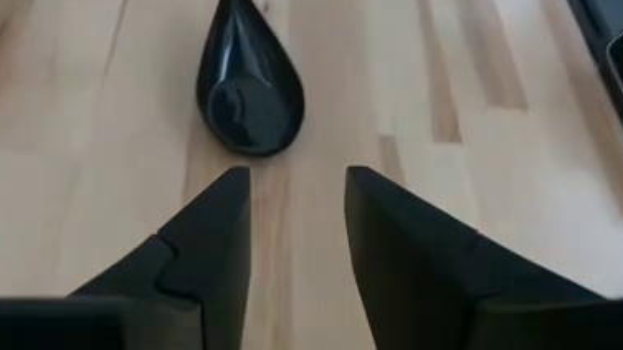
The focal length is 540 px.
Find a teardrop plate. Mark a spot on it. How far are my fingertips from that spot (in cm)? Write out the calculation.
Where the fingertips would meet: pixel (302, 194), depth ≈ 11.0 cm
Teardrop plate: pixel (250, 96), depth ≈ 24.9 cm
Ahead = object depth − fingertip depth = 24.9 − 11.0 = 13.9 cm
Right of the fingertips ≈ -1.1 cm
Down from the fingertips ≈ -2.1 cm
Straight-line distance = √(ahead² + right² + down²) = √(13.9² + (-1.1)² + (-2.1)²) = 14.1 cm
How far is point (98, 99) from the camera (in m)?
0.246
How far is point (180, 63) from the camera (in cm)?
26.6
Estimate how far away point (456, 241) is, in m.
0.072
